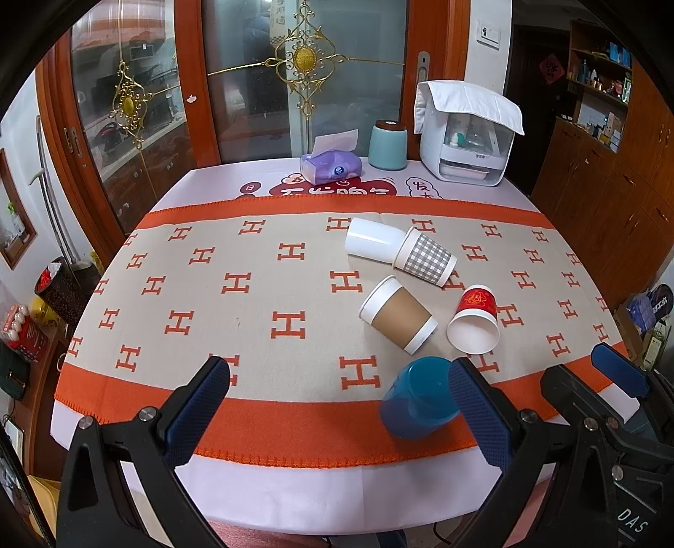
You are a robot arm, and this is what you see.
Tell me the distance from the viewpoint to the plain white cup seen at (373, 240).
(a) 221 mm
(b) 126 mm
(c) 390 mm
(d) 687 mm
(c)
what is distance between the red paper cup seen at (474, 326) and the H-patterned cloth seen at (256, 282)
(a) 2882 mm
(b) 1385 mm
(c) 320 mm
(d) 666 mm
(c)
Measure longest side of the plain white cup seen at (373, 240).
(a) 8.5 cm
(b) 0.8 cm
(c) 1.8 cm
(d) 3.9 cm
(a)
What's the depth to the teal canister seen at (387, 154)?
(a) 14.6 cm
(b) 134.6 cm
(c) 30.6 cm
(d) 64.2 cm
(d)
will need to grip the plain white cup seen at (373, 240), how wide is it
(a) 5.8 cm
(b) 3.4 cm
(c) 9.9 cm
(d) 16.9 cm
(a)
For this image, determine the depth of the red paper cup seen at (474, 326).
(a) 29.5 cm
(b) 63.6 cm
(a)
